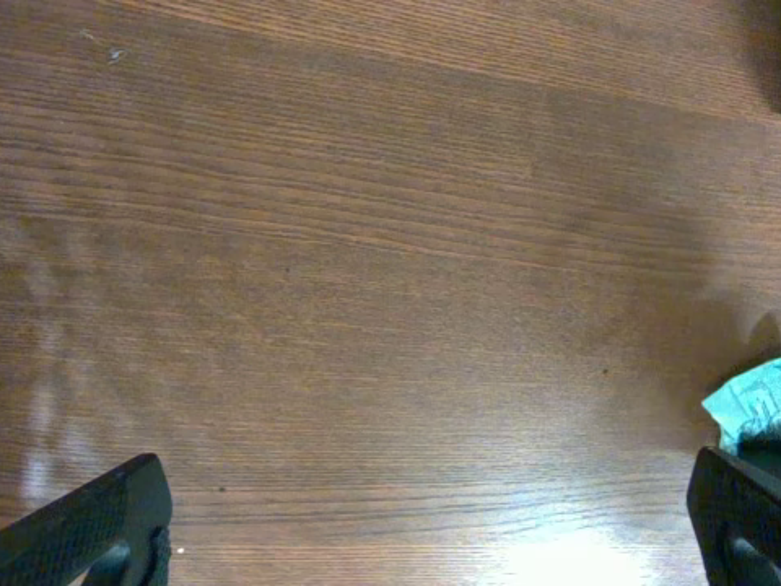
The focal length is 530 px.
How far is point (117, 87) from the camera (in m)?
0.263
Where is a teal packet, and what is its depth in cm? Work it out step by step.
Position in the image: (773, 404)
Endpoints: (758, 366), (780, 438)
Size in pixels = √((780 - 758)² + (438 - 366)²) = 75 px
Real size ≈ 4.7 cm
Distance from the camera = focal length · real size / size in pixels = 530 · 4.7 / 75 = 33.2 cm
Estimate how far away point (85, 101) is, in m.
0.260
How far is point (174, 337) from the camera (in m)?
0.282
